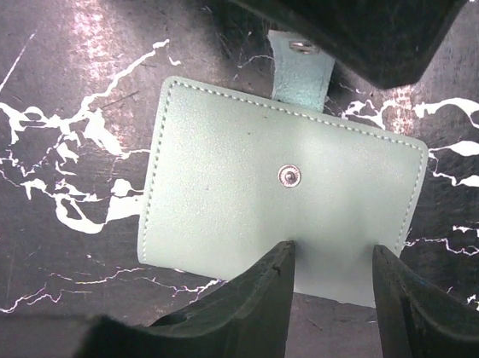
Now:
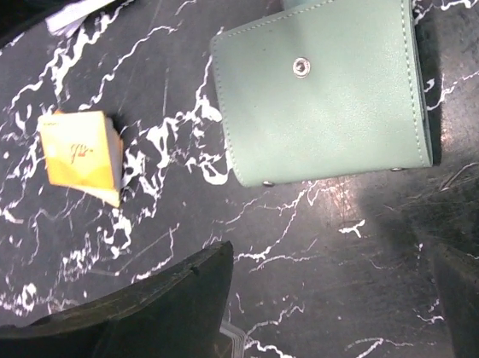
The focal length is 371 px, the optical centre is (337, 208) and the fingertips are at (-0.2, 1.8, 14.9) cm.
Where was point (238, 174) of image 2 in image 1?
[142, 247]
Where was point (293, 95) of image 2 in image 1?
[265, 198]
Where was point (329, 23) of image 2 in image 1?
[338, 148]
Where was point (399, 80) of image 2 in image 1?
[391, 230]
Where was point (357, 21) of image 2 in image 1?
[372, 165]
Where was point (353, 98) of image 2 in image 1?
[334, 232]
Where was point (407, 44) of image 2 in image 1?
[412, 202]
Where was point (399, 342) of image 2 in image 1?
out of view
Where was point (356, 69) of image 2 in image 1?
[351, 208]
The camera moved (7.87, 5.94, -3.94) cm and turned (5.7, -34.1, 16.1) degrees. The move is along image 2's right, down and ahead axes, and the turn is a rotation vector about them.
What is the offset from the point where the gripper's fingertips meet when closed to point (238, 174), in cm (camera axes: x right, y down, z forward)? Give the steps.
In image 1: (142, 247)
Lens distortion: small
Without the rotation = (142, 247) rotated by (-5.7, 34.1, -16.1) degrees = (396, 298)
Shift in x = 396 - 238 = 158 px
Pixels from centre = 396 - 337 = 59 px
Depth = (focal length * move right - pixels from centre * move ahead) / shift = (371 * 7.87 - 59 * (-3.94)) / 158 = (2919.77 - (-232.46)) / 158 = 3152.23 / 158 = 20.0 cm
Right of the camera = (x - centre x) * depth / focal length = (238 - 337) * 20.0 / 371 = -5.3 cm
Down from the camera = (y - centre y) * depth / focal length = (174 - 208) * 20.0 / 371 = -1.8 cm
Offset = (right, down, depth) - fingertips = (-5.3, -1.8, 20.0) - (-0.2, 1.8, 14.9) = (-5.1, -3.6, 5.1) cm
Between the fingers? no
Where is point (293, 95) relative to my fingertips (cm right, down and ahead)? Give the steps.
In image 1: (265, 198)
Lens distortion: small
Without the rotation = (265, 198) rotated by (-5.7, 34.1, -16.1) degrees = (498, 225)
Shift in x = 498 - 293 = 205 px
Pixels from centre = 498 - 337 = 161 px
Depth = (focal length * move right - pixels from centre * move ahead) / shift = (371 * 7.87 - 161 * (-3.94)) / 205 = (2919.77 - (-634.34)) / 205 = 3554.11 / 205 = 17.3 cm
Right of the camera = (x - centre x) * depth / focal length = (293 - 337) * 17.3 / 371 = -2.1 cm
Down from the camera = (y - centre y) * depth / focal length = (95 - 208) * 17.3 / 371 = -5.3 cm
Offset = (right, down, depth) - fingertips = (-2.1, -5.3, 17.3) - (-0.2, 1.8, 14.9) = (-1.9, -7.1, 2.4) cm
Between the fingers? no
